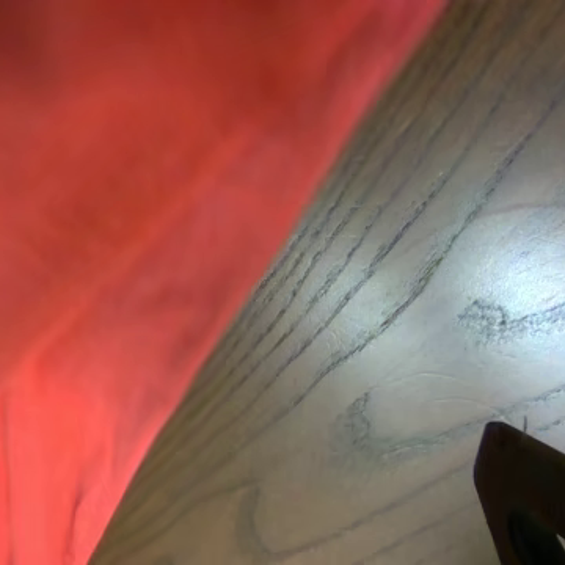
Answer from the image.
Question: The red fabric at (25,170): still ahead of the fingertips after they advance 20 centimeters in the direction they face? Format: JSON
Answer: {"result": false}

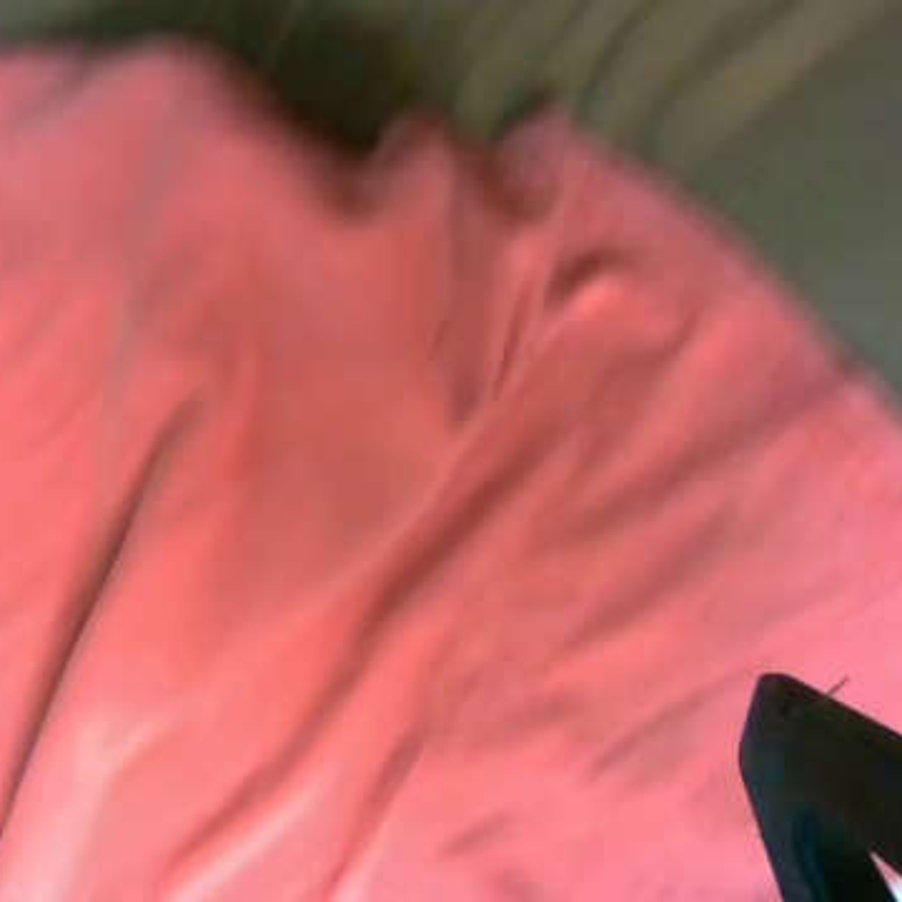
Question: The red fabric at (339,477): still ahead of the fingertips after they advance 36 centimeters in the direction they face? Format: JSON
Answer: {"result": false}

